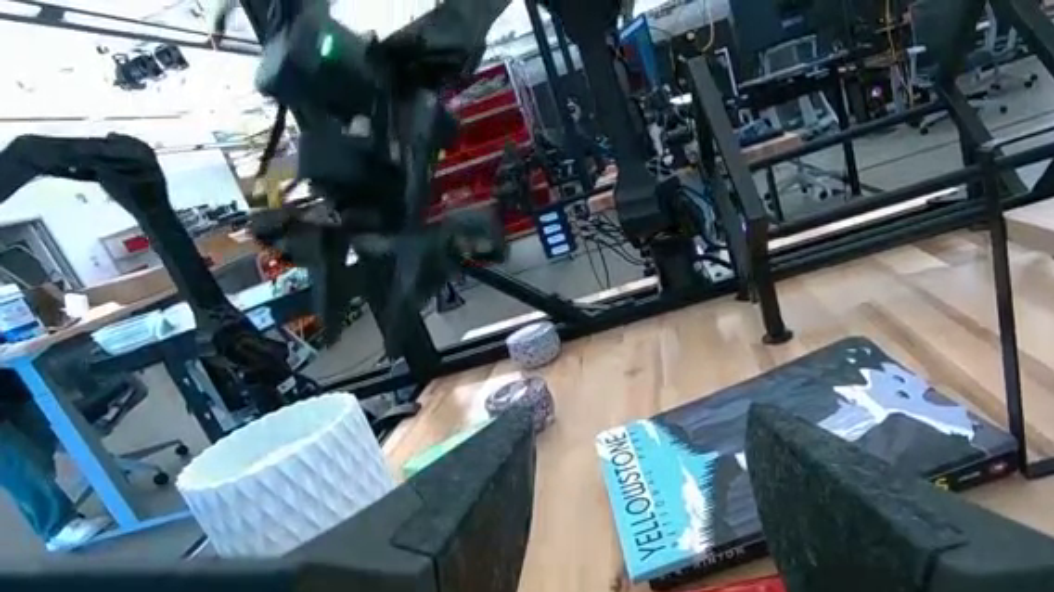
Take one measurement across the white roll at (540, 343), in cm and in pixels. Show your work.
Actual span ≈ 6.2 cm
Edge pixels: (509, 354), (558, 337)
Span in pixels = √((558 - 509)² + (354 - 337)²) = 52 px
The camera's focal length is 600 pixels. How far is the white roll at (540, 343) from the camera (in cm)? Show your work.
Depth = focal length · actual span / span in pixels = 600 · 6.2 / 52 = 71.5 cm
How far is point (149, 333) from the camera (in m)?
2.243
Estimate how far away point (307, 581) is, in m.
0.034
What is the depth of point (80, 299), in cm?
260.4
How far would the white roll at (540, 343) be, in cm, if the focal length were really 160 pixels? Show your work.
Depth = focal length · actual span / span in pixels = 160 · 6.2 / 52 = 19.1 cm
